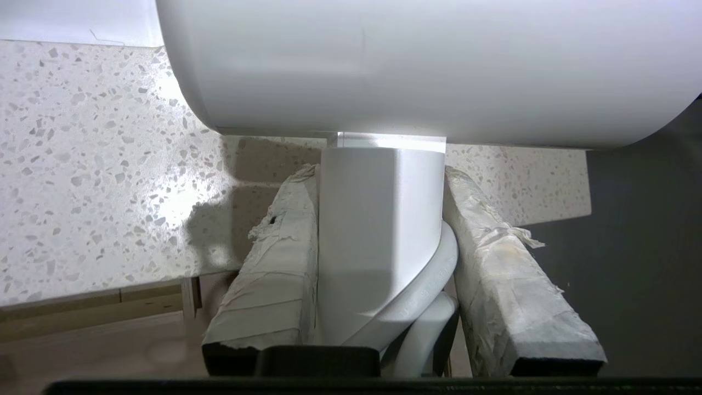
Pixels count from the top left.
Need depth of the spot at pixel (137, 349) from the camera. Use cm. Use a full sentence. The distance between the lens and the spot at pixel (137, 349) is 66.9 cm.
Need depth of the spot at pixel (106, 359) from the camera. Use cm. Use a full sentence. The distance between the lens and the spot at pixel (106, 359) is 65.0 cm.
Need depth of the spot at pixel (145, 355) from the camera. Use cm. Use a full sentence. The distance between the lens and the spot at pixel (145, 355) is 67.4 cm.
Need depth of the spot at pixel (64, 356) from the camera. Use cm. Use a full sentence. The distance between the lens and the spot at pixel (64, 356) is 62.5 cm.
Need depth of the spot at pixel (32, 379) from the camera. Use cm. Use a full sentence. The distance between the lens and the spot at pixel (32, 379) is 60.8 cm.
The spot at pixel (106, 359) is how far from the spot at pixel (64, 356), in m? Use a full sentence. The straight-line distance between the spot at pixel (64, 356) and the spot at pixel (106, 359) is 0.065 m.
